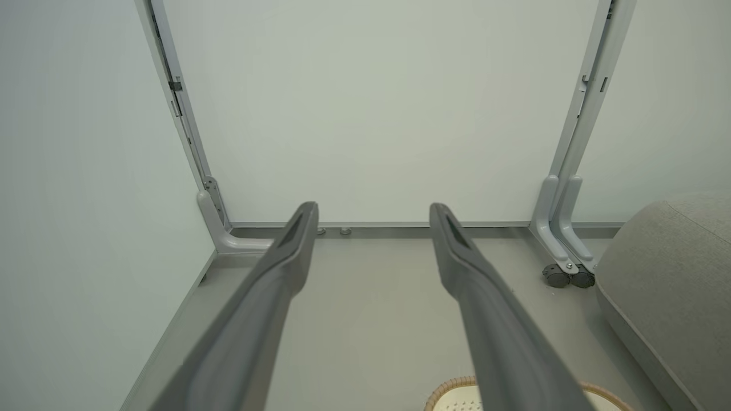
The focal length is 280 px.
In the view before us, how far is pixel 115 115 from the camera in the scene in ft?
1.440

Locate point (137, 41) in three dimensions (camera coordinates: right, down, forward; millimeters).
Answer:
(-419, -279, 488)

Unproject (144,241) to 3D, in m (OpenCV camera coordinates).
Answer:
(-0.408, 0.086, 0.497)

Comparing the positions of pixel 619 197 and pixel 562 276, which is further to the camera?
pixel 619 197

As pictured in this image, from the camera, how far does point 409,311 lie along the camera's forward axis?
676 mm

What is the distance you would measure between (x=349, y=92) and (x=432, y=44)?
0.703 feet

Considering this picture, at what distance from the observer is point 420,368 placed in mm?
562

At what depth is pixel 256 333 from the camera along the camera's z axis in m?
0.062

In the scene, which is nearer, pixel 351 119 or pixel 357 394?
pixel 357 394

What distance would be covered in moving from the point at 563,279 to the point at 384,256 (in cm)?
47.7

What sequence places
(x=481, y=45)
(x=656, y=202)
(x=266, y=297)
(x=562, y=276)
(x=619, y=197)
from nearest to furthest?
(x=266, y=297)
(x=656, y=202)
(x=481, y=45)
(x=562, y=276)
(x=619, y=197)

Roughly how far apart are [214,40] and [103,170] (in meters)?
0.380

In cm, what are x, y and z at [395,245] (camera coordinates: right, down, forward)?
(9.2, 16.0, 88.7)

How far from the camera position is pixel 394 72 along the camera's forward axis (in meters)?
0.652

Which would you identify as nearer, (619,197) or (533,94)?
(533,94)

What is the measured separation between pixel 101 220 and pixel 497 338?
1.830 feet

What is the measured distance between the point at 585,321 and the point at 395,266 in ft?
1.549

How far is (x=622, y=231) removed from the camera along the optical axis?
0.550 meters

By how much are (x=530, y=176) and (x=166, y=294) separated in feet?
3.059

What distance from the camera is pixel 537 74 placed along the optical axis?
652 millimetres

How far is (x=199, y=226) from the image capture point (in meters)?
0.681

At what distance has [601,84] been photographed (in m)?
0.661

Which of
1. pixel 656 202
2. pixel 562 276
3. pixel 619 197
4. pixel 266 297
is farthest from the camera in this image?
pixel 619 197
